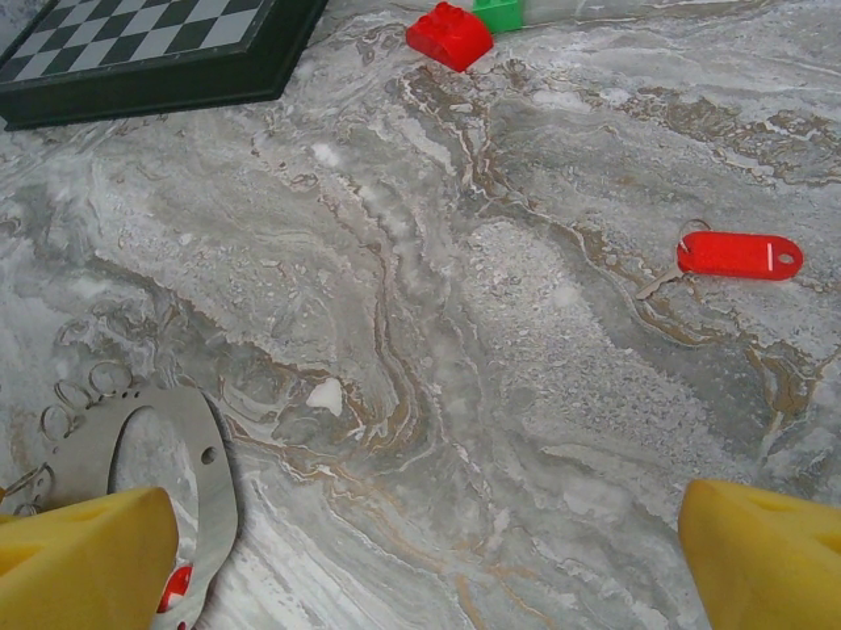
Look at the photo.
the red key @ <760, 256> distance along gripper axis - 14.0 cm
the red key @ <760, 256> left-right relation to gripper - Right
